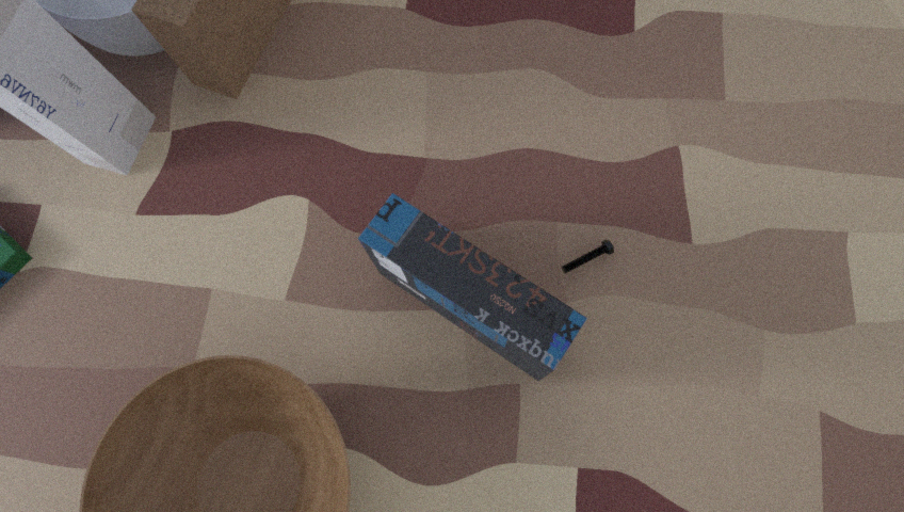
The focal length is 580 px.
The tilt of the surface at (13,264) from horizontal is 89 degrees.
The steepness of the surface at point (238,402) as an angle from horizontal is 46 degrees.
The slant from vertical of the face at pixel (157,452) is 42 degrees.
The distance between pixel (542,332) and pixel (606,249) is 97 millimetres.
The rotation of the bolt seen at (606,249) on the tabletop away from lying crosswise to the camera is 27 degrees.
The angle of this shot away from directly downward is 16 degrees.
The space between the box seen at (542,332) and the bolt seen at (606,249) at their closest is 32 millimetres.
